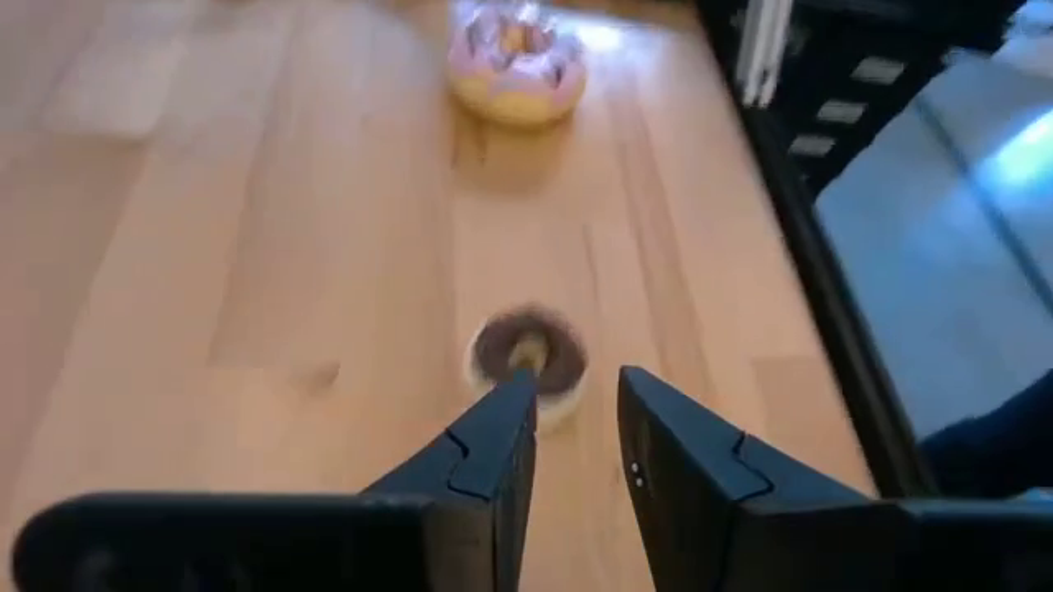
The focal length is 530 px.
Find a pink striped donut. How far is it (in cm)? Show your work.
Location: (517, 66)
Opposite edges: (447, 59), (585, 75)
Size in the image = sqrt((585 - 447)^2 + (75 - 59)^2) = 139 px
Actual size: about 7.8 cm
Distance = focal length * actual size / size in the image = 530 * 7.8 / 139 = 29.7 cm
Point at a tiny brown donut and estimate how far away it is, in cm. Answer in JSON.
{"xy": [528, 323], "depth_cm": 23.3}
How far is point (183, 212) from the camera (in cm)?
24.6
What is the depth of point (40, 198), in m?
0.237
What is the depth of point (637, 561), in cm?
20.4
